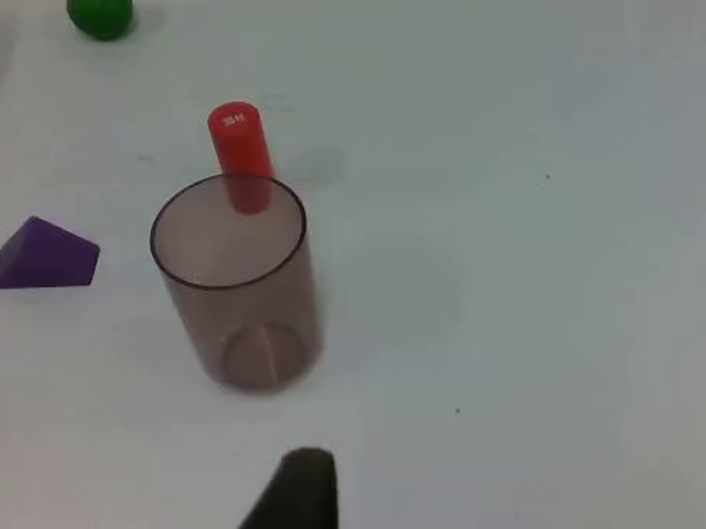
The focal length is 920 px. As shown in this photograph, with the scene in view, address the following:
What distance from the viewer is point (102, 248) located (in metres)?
0.540

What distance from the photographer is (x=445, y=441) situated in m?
0.435

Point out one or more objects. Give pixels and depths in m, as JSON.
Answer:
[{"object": "purple block", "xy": [41, 257], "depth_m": 0.508}]

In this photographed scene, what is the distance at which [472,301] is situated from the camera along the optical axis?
489 mm

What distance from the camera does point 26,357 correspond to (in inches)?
19.41

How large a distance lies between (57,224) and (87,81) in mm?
136

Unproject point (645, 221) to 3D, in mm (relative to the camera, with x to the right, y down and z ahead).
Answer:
(164, -24, 517)

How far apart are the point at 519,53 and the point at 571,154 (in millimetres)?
105

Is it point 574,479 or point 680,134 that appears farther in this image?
point 680,134

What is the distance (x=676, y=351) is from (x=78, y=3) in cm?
45.9

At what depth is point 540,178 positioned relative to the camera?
1.794 feet

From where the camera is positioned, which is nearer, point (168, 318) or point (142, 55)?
point (168, 318)

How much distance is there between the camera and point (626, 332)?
1.535 ft

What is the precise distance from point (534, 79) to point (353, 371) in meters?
0.255

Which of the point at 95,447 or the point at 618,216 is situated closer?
the point at 95,447

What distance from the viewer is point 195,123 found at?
0.608m

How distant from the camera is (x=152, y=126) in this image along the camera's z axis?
1.998ft

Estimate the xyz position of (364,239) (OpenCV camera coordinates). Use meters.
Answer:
(0.007, -0.014, 0.527)
